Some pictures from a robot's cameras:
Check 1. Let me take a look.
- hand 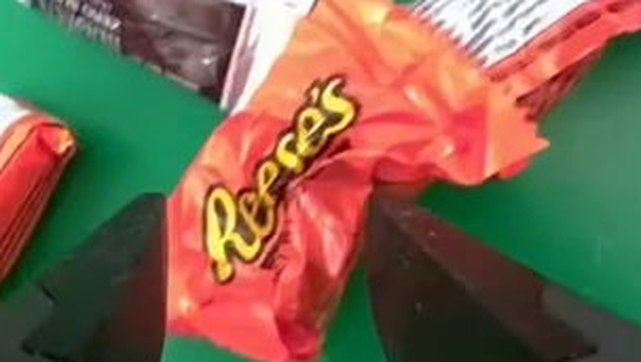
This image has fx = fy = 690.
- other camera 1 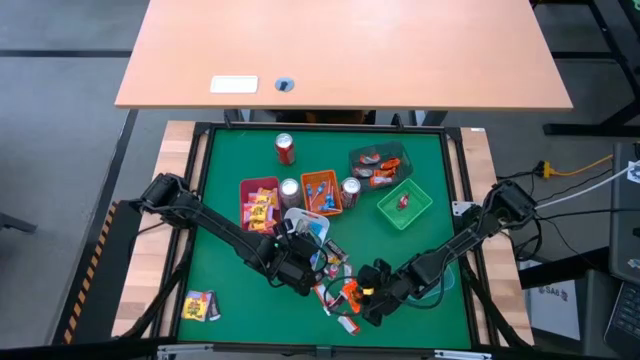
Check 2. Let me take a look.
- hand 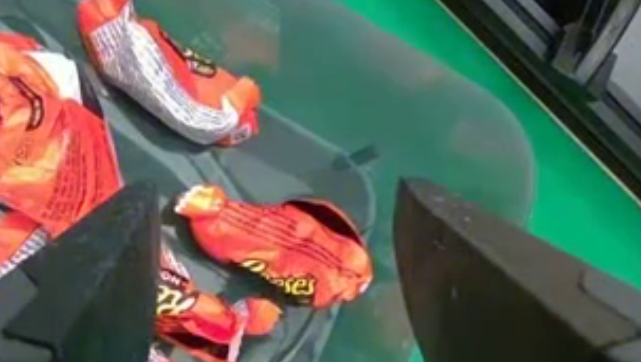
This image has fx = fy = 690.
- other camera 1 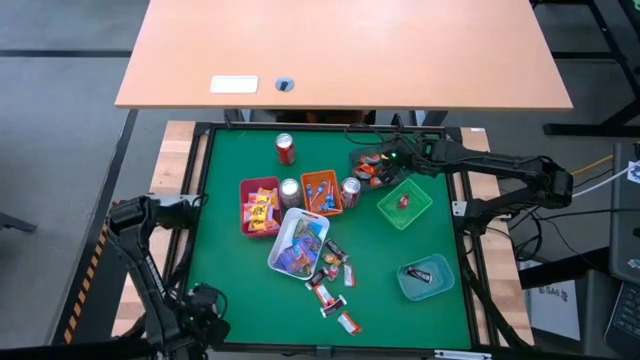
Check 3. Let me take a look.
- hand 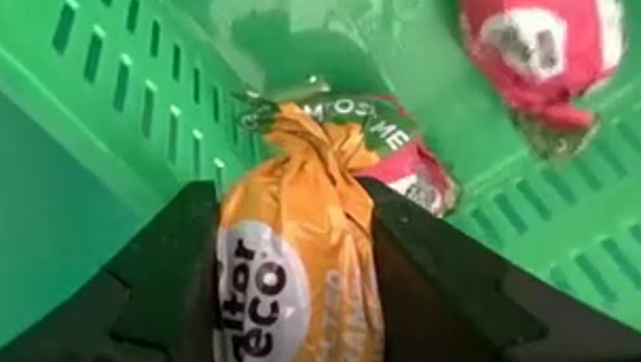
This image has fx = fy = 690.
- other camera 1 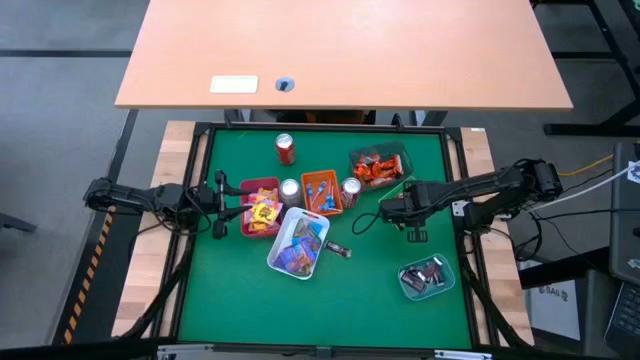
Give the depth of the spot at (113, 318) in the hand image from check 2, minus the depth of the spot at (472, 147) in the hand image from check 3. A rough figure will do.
-109 mm

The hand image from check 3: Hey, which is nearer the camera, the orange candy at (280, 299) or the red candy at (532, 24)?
The orange candy

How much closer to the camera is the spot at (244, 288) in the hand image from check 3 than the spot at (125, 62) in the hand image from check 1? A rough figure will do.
68 mm

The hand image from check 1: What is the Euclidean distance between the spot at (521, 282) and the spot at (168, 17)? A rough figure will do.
89 mm

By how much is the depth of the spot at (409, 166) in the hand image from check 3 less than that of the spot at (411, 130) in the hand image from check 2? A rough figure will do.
72 mm

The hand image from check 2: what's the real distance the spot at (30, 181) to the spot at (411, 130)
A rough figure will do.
122 mm

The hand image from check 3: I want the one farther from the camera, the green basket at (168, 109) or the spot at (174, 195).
The green basket at (168, 109)

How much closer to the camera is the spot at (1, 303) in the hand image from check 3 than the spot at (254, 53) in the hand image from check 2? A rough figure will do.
56 mm

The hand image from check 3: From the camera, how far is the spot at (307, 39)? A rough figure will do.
157 mm

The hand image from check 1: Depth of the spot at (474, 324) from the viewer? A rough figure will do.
79 mm

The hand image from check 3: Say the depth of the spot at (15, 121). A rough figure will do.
145 mm

